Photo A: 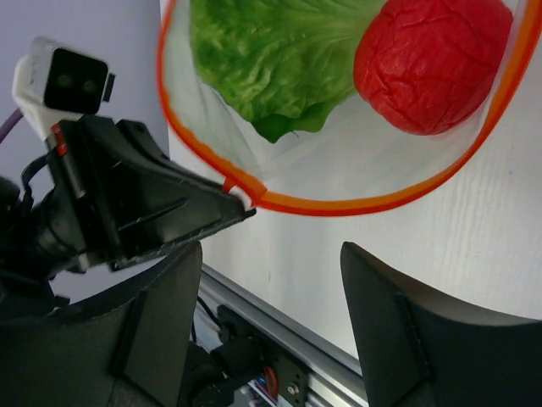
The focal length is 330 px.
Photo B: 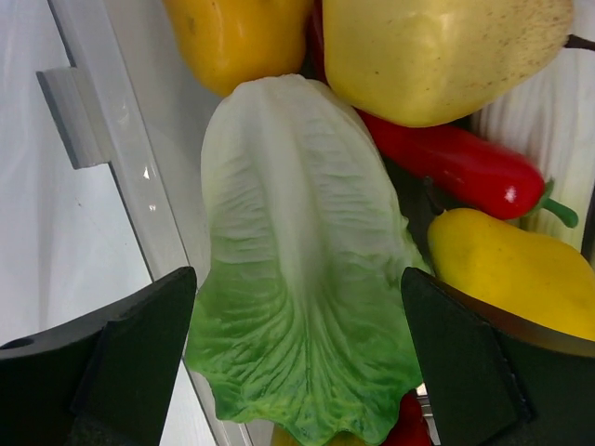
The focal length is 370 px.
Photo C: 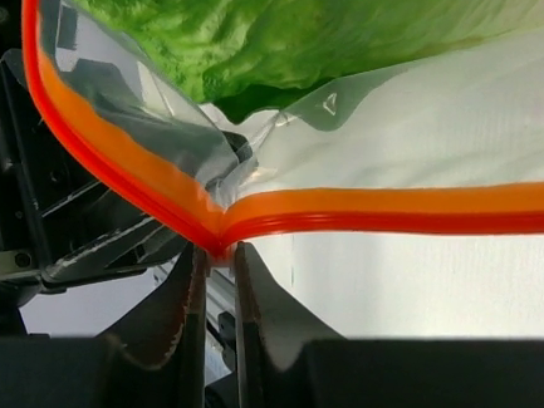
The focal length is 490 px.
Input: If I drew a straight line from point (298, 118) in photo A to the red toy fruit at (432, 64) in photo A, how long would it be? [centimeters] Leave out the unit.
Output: 8.1
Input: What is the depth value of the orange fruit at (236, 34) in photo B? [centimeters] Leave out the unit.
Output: 14.1
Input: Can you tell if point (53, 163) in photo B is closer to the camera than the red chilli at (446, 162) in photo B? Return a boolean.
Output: false
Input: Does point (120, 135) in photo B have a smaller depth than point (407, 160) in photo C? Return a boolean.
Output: true
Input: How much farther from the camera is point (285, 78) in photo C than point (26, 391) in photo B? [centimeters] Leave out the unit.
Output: 11.0
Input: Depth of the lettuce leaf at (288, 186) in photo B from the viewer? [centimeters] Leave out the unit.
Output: 13.0
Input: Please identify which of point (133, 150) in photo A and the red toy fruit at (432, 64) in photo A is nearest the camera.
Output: red toy fruit at (432, 64) in photo A
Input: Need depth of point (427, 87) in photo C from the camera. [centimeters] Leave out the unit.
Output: 23.5
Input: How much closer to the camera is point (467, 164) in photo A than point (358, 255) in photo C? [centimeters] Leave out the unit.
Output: 8.9
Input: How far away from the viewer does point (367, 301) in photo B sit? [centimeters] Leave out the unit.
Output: 14.9
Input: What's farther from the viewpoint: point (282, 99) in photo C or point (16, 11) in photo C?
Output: point (16, 11) in photo C
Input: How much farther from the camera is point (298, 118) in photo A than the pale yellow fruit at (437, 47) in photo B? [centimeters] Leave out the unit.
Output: 9.1
